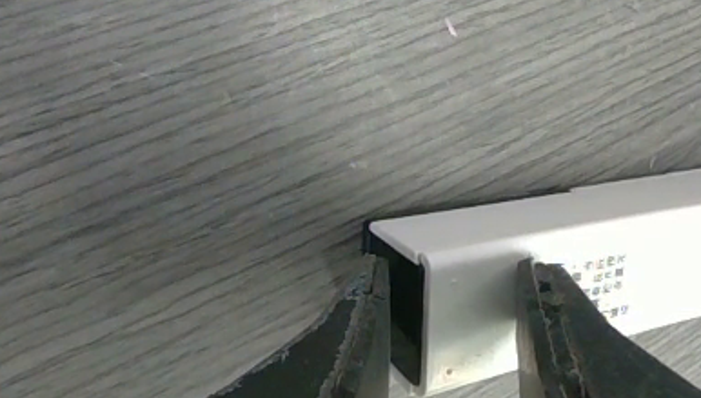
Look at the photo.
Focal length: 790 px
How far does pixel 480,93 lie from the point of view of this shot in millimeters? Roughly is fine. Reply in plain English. It's about 160 millimeters away.
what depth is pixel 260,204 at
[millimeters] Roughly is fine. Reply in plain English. Somewhere near 147 millimeters.
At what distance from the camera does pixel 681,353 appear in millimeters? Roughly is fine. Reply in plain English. That's 215 millimeters.
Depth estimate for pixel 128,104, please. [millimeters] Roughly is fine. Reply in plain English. I'd estimate 133 millimeters.
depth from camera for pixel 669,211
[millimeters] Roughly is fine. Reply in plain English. 161 millimeters, roughly.
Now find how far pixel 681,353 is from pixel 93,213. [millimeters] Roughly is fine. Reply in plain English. Roughly 163 millimeters in a straight line.
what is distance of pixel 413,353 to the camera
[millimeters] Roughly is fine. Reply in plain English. 148 millimeters from the camera.
